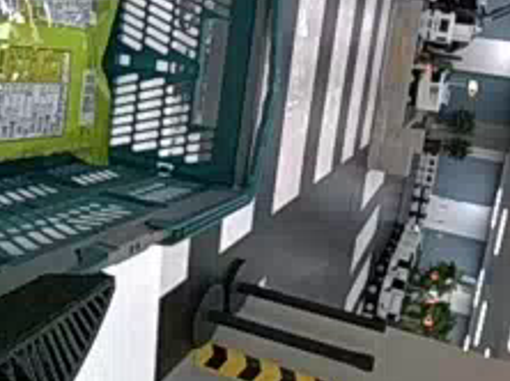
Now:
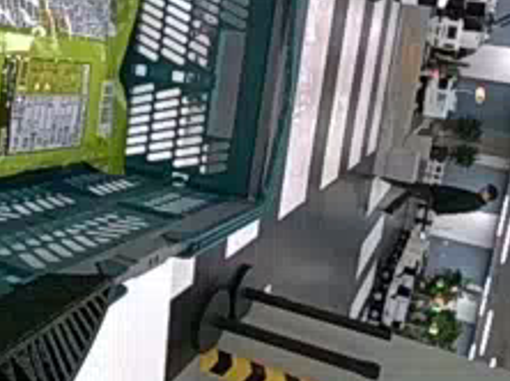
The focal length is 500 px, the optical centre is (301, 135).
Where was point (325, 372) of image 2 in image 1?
[319, 365]
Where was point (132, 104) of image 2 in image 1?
[116, 94]
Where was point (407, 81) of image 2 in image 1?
[400, 74]
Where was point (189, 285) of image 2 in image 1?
[183, 280]
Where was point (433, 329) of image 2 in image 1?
[427, 321]
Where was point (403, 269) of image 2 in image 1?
[397, 262]
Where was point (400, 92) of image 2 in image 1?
[393, 86]
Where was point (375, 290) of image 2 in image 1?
[370, 283]
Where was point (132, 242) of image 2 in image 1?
[113, 229]
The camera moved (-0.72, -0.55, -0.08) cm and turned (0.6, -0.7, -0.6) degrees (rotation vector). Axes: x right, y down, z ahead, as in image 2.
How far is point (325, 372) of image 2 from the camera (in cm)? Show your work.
In image 1: (319, 365)
Lens distortion: small
Corrected for the turn = (319, 365) rotated by (-0.6, 0.7, 0.6) degrees = (323, 372)
Disparity in x = 323 - 325 = -2 px, too small to triangulate
Depth by eye ~ 253.3 cm
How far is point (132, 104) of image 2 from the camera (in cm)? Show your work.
In image 1: (116, 94)
Lens distortion: small
Corrected for the turn = (116, 94) rotated by (-0.6, 0.7, 0.6) degrees = (123, 98)
Disparity in x = 123 - 132 = -9 px, too small to triangulate
Depth by eye ~ 43.9 cm
